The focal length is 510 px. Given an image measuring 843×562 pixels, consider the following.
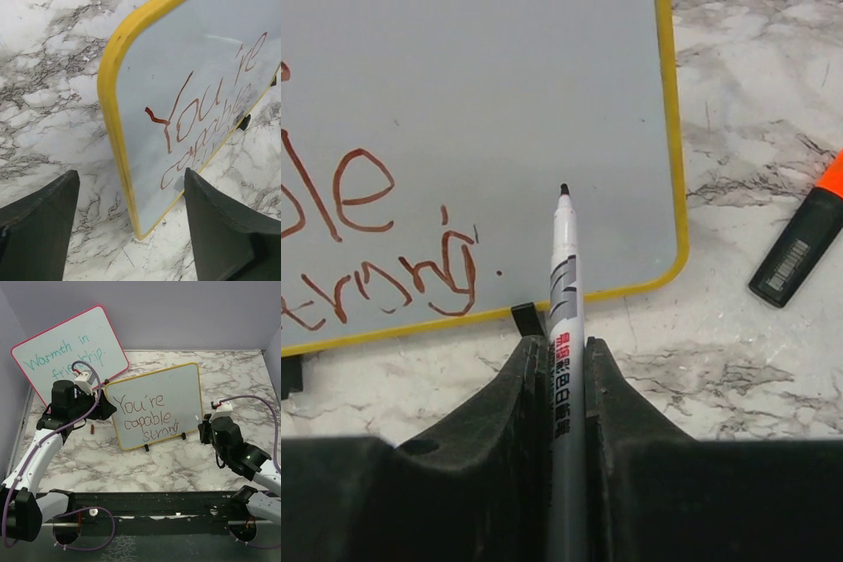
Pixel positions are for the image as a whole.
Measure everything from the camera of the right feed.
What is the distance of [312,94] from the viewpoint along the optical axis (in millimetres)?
211

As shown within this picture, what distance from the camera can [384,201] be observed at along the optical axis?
0.796 feet

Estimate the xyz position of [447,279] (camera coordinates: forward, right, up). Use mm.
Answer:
(272, -60, 0)

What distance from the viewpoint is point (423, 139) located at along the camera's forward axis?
0.735ft

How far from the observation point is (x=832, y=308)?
0.289 metres

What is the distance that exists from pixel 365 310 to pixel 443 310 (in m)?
0.042

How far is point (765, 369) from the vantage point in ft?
0.936

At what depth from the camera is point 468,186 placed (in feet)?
0.783

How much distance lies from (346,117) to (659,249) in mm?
158

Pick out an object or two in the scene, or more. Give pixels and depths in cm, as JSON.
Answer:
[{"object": "pen", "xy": [564, 258], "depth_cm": 16.1}]

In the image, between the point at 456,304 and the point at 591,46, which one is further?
the point at 456,304

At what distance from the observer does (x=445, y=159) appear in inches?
9.06

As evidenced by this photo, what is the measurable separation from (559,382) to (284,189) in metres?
0.180

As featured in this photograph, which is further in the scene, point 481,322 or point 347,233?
point 481,322

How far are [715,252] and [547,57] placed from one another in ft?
0.525

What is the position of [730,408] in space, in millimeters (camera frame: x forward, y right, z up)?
(283, 96, -72)

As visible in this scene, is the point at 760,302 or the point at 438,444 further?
the point at 760,302

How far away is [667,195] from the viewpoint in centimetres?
24.5
